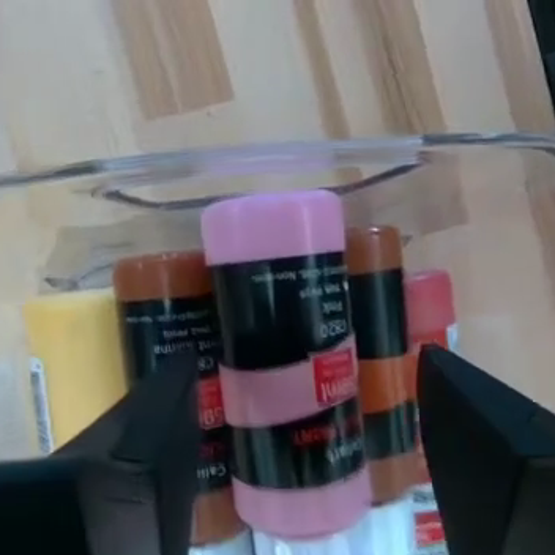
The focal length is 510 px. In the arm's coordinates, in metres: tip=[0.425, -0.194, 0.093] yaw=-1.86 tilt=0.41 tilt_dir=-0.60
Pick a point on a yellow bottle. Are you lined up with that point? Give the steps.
Yellow bottle: pixel (71, 322)
Where the gripper would land: (305, 376)
Gap right in the image ~ -0.060 m
Gap up in the image ~ 0.010 m
Image right, in the arm's axes = (cos(yaw), sin(yaw)) = (cos(-1.86), sin(-1.86)) = (-0.285, -0.958)
Image up, in the arm's axes = (-sin(yaw), cos(yaw)) = (0.958, -0.285)
Move = gap right * image right + gap up * image up = -0.060 * (-0.285, -0.958) + 0.010 * (0.958, -0.285) = (0.027, 0.055) m
New position = tip + move = (0.425, -0.194) + (0.027, 0.055) = (0.452, -0.139) m
Distance to move = sqrt(0.027**2 + 0.055**2) = 0.061 m
Lined up (within 0.02 m)? 0.061 >= 0.02, so no
